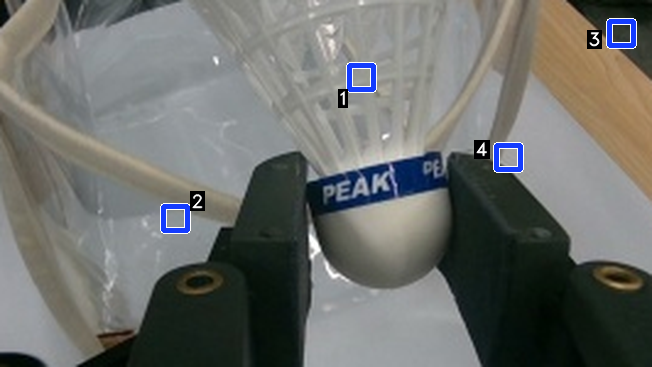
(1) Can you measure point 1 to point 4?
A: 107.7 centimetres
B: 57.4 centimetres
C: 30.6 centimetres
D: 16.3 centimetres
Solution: C: 30.6 centimetres
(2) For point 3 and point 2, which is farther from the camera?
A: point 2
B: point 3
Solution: B: point 3
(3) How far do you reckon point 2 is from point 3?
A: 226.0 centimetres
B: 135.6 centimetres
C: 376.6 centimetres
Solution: B: 135.6 centimetres
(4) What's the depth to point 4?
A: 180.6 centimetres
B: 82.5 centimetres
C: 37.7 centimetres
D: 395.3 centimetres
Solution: C: 37.7 centimetres
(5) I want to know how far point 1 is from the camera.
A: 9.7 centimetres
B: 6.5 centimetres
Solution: A: 9.7 centimetres
